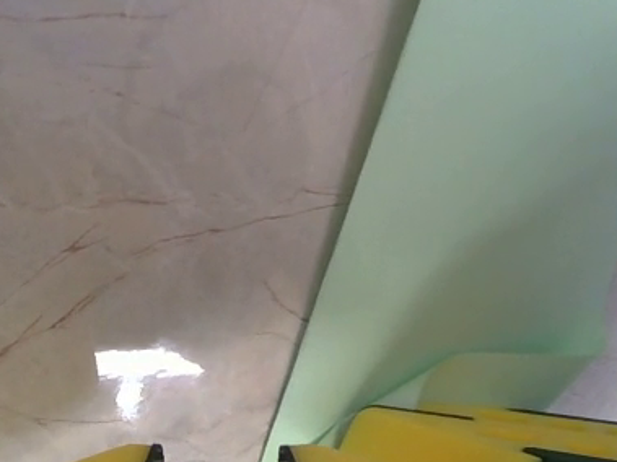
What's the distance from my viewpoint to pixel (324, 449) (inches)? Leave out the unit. 3.4
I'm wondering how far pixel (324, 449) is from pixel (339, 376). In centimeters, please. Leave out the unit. 4.3
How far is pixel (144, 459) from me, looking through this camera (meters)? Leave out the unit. 0.081
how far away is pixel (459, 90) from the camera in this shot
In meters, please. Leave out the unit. 0.122
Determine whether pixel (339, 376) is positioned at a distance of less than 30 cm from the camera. yep
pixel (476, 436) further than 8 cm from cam yep
